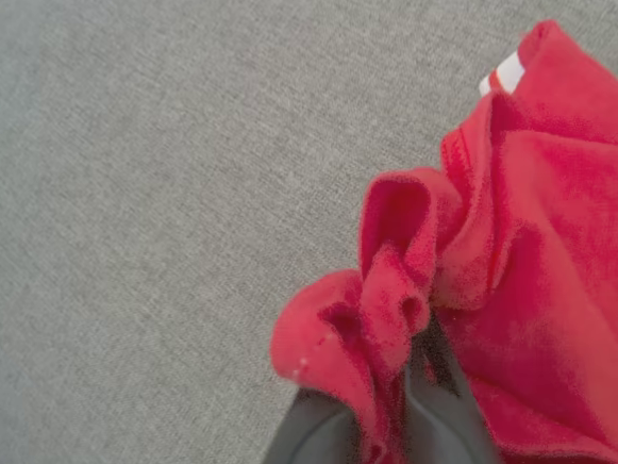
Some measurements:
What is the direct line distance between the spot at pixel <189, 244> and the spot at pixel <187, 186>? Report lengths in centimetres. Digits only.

2.1

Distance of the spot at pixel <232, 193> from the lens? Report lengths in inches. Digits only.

7.2

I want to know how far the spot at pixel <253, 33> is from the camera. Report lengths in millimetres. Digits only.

195

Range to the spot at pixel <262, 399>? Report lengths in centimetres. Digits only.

16.5

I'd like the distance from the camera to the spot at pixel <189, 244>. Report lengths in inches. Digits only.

7.4

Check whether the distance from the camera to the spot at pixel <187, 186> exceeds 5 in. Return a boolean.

True

